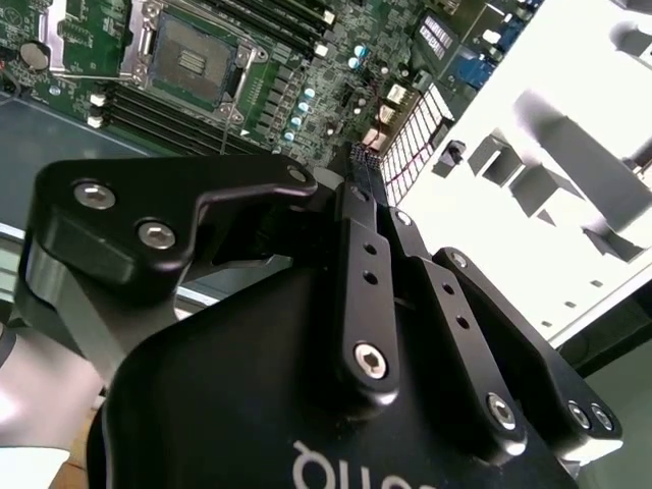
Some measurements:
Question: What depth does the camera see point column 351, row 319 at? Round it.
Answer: 7 centimetres.

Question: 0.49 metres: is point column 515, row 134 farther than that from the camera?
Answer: Nope.

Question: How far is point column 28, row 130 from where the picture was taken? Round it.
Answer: 31 centimetres.

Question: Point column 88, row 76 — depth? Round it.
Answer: 33 centimetres.

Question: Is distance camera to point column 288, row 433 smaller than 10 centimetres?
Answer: Yep.

